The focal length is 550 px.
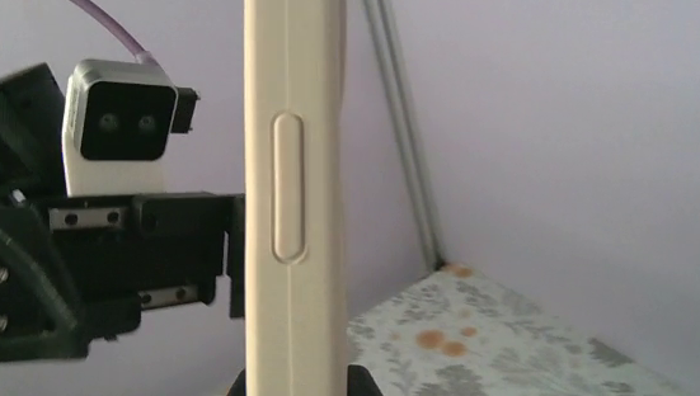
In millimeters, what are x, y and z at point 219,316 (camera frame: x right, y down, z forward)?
(-203, 184, 825)

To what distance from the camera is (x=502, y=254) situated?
2.704ft

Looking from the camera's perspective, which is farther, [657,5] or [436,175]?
[436,175]

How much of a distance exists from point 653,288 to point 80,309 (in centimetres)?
59.7

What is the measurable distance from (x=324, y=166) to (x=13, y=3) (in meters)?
0.671

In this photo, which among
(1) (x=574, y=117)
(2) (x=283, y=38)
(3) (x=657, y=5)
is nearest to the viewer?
(2) (x=283, y=38)

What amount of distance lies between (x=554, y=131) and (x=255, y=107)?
620mm

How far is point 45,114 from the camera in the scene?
28.6cm

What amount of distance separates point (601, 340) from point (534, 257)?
0.131 meters

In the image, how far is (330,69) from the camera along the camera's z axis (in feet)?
0.214

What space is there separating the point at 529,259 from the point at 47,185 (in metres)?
0.643

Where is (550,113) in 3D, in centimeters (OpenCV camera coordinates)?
(22.0, -9.3, 62.7)

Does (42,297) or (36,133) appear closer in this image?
(42,297)

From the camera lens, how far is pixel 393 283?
96.4 centimetres

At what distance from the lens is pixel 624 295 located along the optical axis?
65.0cm

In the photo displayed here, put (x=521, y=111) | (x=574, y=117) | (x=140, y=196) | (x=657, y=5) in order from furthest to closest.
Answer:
(x=521, y=111) > (x=574, y=117) > (x=657, y=5) > (x=140, y=196)

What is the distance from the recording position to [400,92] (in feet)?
2.780

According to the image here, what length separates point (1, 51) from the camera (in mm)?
586

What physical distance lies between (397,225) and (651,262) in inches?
16.23

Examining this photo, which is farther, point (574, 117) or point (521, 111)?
point (521, 111)

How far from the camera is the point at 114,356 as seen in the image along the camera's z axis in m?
0.760

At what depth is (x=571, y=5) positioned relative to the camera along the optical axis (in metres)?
0.546

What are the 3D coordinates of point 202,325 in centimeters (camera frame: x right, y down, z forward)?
(-22.6, 19.5, 81.4)
